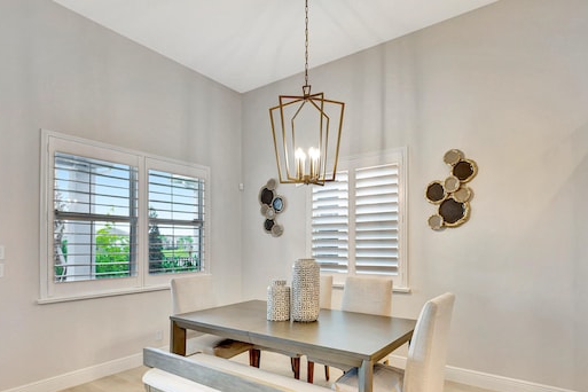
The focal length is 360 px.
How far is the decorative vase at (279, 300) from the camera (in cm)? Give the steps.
Edges: (278, 280), (278, 321)
Physical size ≈ 29.7 cm
Size in the image = 321 − 280 = 41 px
Distance = focal length × physical size / size in the image = 360 × 29.7 / 41 = 260.8 cm
